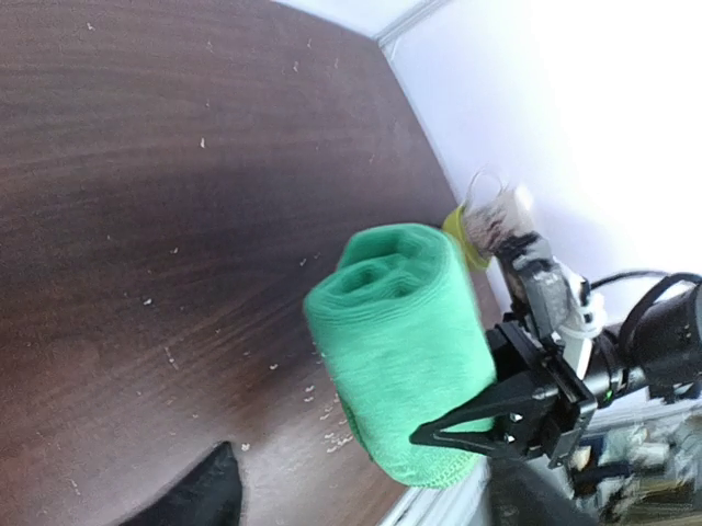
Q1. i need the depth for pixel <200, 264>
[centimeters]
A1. About 27.9 cm from the camera.

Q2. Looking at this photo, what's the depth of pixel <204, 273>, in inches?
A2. That's 11.0 in.

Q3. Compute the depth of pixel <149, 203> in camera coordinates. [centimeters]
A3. That's 25.8 cm.

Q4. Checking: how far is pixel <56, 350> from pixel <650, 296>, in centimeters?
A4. It's about 43.5 cm.

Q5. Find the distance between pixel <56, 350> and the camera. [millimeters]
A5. Pixel <56, 350> sits about 178 mm away.

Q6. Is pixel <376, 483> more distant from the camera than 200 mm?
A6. yes

